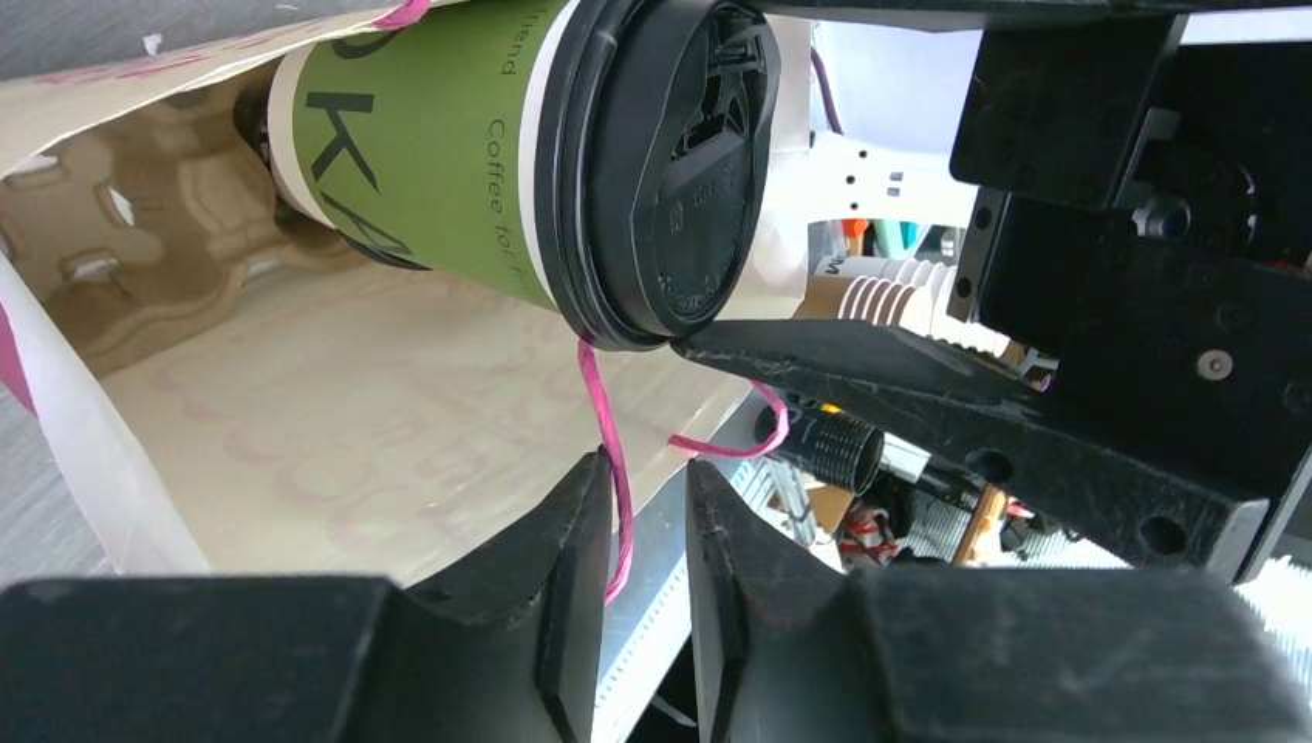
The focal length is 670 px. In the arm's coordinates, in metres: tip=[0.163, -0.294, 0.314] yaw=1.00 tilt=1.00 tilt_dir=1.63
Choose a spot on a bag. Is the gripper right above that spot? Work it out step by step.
Bag: pixel (403, 418)
Spot straight below the gripper: (173, 280)
Gap right in the image ≈ 0.022 m
Gap up in the image ≈ -0.037 m
Image right, in the arm's axes = (cos(yaw), sin(yaw)) = (cos(1.00), sin(1.00)) = (0.540, 0.841)
Image up, in the arm's axes = (-sin(yaw), cos(yaw)) = (-0.841, 0.540)
Move = gap right · image right + gap up · image up = 0.022 · (0.540, 0.841) + (-0.037) · (-0.841, 0.540) = (0.043, -0.001) m
Goal = tip + move = (0.163, -0.294) + (0.043, -0.001) = (0.206, -0.295) m
Length of the move = √(0.043² + (-0.001)²) = 0.043 m
Lined up (within 0.02 m)? 0.043 ≥ 0.02, so no
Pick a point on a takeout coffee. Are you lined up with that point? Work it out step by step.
Takeout coffee: pixel (522, 143)
Spot straight below the gripper: (173, 280)
Gap right in the image ≈ -0.014 m, after correcting for the viewing angle (in raw pixels, the point is right of the landing spot)
Gap up in the image ≈ 0.066 m
Image right, in the arm's axes = (cos(yaw), sin(yaw)) = (cos(1.00), sin(1.00)) = (0.540, 0.841)
Image up, in the arm's axes = (-sin(yaw), cos(yaw)) = (-0.841, 0.540)
Move = gap right · image right + gap up · image up = -0.014 · (0.540, 0.841) + 0.066 · (-0.841, 0.540) = (-0.063, 0.024) m
Goal = tip + move = (0.163, -0.294) + (-0.063, 0.024) = (0.100, -0.270) m
Length of the move = √((-0.063)² + 0.024²) = 0.067 m
Lined up (within 0.02 m)? 0.067 ≥ 0.02, so no
